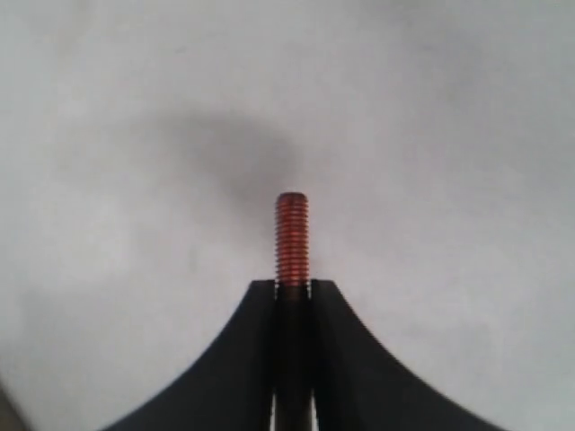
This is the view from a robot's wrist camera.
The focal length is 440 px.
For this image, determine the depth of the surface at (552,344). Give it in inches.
5.9
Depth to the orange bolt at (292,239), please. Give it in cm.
10.8
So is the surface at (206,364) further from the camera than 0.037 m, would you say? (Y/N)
Y
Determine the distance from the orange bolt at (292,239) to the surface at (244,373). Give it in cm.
4.0
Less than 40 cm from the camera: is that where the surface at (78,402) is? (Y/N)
Y
